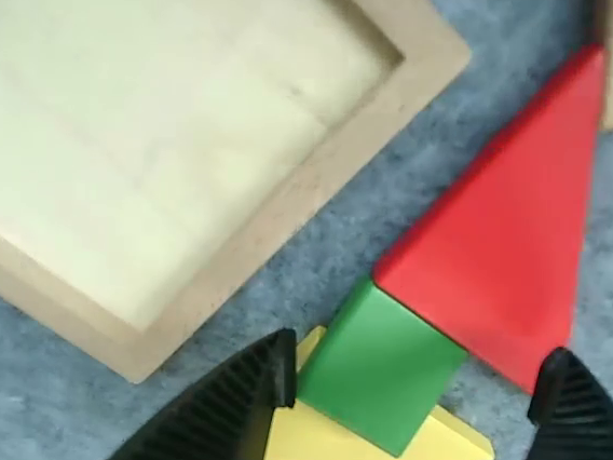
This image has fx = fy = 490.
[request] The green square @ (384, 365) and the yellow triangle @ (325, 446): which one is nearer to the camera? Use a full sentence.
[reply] Between the green square @ (384, 365) and the yellow triangle @ (325, 446), the one more in the foreground is the green square.
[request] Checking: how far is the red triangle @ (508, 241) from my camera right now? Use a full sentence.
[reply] The red triangle @ (508, 241) has a depth from the camera of 11.1 centimetres.
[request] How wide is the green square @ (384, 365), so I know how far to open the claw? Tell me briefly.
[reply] Measured across, the green square @ (384, 365) comes to 3.4 centimetres.
